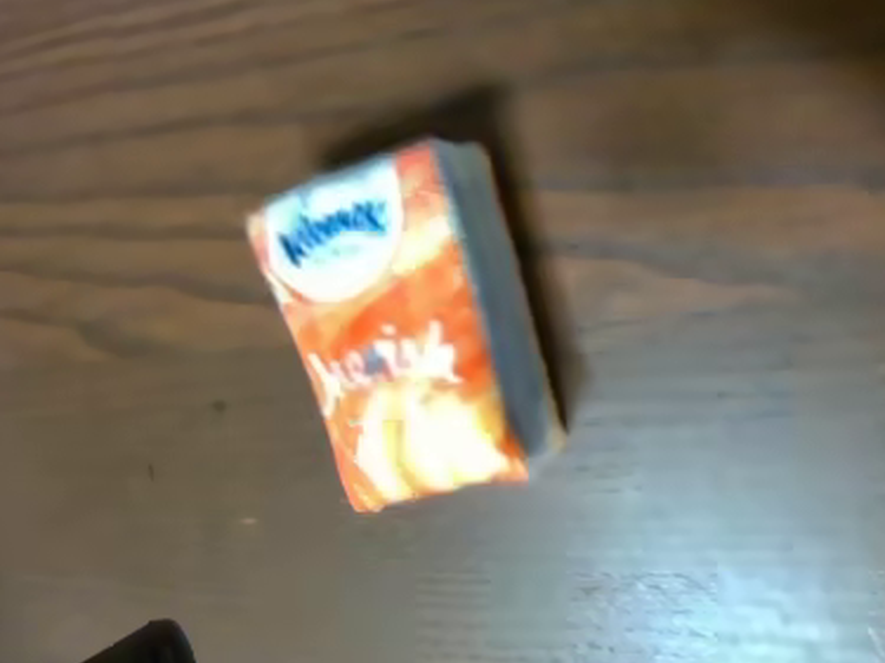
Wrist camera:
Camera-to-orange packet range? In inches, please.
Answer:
6.2 in
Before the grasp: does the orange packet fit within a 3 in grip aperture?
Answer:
yes
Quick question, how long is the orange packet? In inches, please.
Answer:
2.8 in
